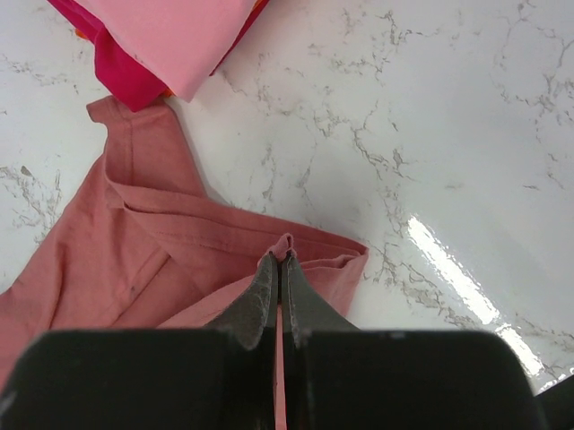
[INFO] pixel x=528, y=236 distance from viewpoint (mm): 218
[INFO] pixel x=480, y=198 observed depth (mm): 225
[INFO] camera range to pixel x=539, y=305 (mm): 217
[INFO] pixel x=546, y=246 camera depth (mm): 216
